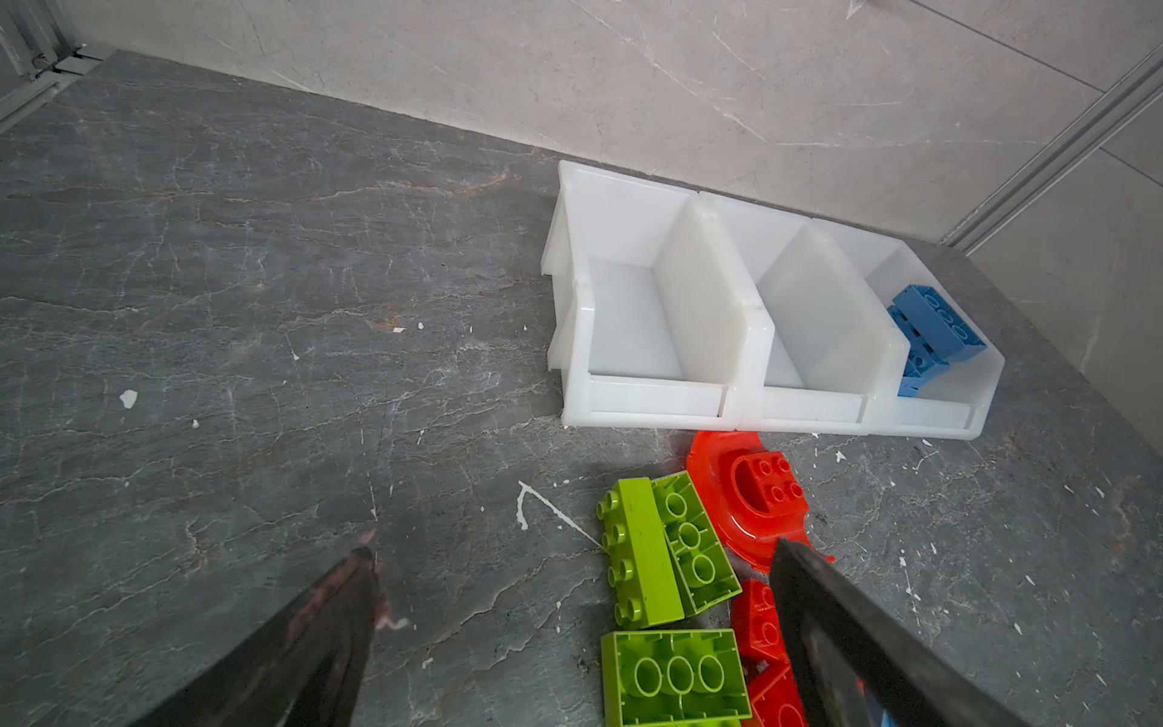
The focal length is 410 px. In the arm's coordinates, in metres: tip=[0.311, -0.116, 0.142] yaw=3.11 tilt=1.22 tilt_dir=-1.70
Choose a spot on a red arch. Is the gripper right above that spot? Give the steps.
Red arch: pixel (712, 479)
Going straight down, the gripper lands at: (501, 665)
Offset right in the image ≈ 0.120 m
Offset up in the image ≈ 0.090 m
Image right, in the arm's axes = (cos(yaw), sin(yaw)) = (cos(3.11), sin(3.11)) = (-1.000, 0.032)
Image up, in the arm's axes = (-sin(yaw), cos(yaw)) = (-0.032, -1.000)
Move = offset right * image right + offset up * image up = 0.120 * (-1.000, 0.032) + 0.090 * (-0.032, -1.000) = (-0.123, -0.086) m
New position = tip + move = (0.311, -0.116) + (-0.123, -0.086) = (0.188, -0.202) m
Length of the move = sqrt((-0.123)^2 + (-0.086)^2) = 0.150 m
Lined up (within 0.02 m)? 0.150 >= 0.02, so no
